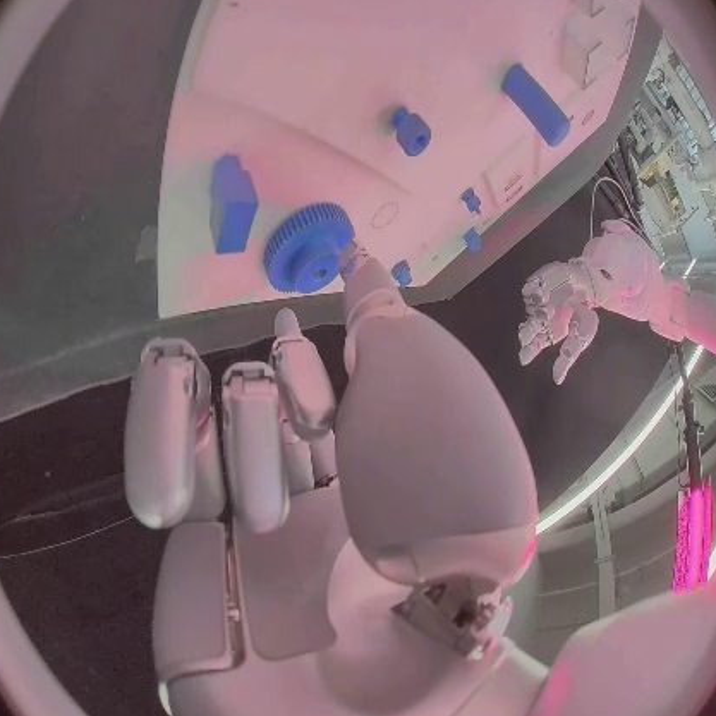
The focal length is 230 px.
What distance separates the blue block seen at (230, 203) from the surface at (215, 323)? Use a full sentence. The 3D distance between the blue block seen at (230, 203) and the surface at (215, 323) comes to 12.5 centimetres.
Where along the depth axis is the blue block seen at (230, 203), counting from the camera? Use a full sentence. The distance between the lens and the blue block seen at (230, 203) is 6.1 centimetres.
In terms of distance from the camera, by what margin does the surface at (473, 230) exceed the surface at (237, 205)? Use a full sentence. The surface at (473, 230) sits deeper in the scene than the surface at (237, 205), by 22.0 centimetres.
Which is more close to camera, the surface at (296, 162) or the surface at (215, 323)? Use a full sentence. Of the surface at (296, 162) and the surface at (215, 323), the shallower in depth is the surface at (296, 162).
distance from camera to the surface at (363, 138)? Use a full sentence. In this image, the depth of the surface at (363, 138) is roughly 8.1 centimetres.
Say how far the surface at (375, 134) is from the surface at (363, 138). Use a full sentence. The distance of the surface at (375, 134) from the surface at (363, 138) is about 0.6 centimetres.
